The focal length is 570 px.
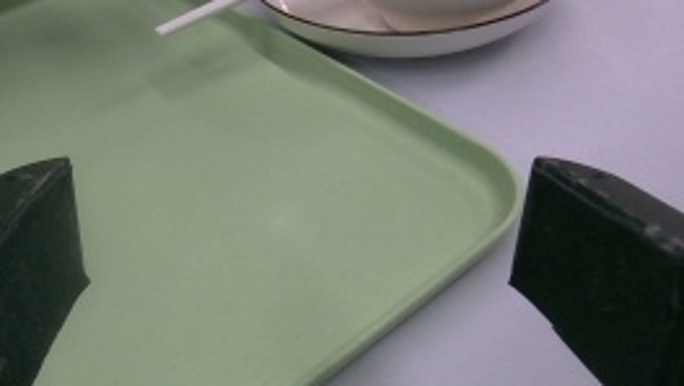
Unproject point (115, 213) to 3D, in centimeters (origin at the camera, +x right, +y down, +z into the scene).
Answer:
(-9.8, 0.9, 23.3)

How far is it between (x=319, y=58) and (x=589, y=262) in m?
0.224

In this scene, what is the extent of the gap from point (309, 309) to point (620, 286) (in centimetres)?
12.6

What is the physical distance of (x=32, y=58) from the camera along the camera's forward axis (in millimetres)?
331

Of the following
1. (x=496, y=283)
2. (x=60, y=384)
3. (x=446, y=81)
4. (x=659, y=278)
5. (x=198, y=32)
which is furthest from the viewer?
(x=198, y=32)

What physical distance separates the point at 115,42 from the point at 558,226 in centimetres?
31.6

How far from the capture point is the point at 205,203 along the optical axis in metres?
0.235

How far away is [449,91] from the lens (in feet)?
0.963

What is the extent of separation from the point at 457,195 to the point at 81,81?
21.9 centimetres

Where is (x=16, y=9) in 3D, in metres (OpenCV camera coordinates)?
(-0.236, -0.134, 0.385)

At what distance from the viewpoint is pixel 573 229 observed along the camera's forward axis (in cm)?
9.3

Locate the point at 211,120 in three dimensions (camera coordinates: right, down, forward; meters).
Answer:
(-0.066, -0.036, 0.277)

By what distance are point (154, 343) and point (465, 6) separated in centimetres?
21.4

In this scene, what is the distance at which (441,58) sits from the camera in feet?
1.036

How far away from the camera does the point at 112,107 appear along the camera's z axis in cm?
28.9

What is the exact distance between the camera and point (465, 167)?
0.244 metres

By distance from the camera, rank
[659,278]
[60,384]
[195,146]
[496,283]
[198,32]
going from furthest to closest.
[198,32] > [195,146] > [496,283] > [60,384] > [659,278]

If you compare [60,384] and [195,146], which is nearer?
[60,384]

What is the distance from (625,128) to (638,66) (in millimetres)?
54

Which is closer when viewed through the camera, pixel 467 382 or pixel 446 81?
pixel 467 382

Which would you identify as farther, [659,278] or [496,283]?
[496,283]

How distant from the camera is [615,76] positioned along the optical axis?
29.6cm

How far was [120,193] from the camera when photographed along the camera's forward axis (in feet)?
0.794
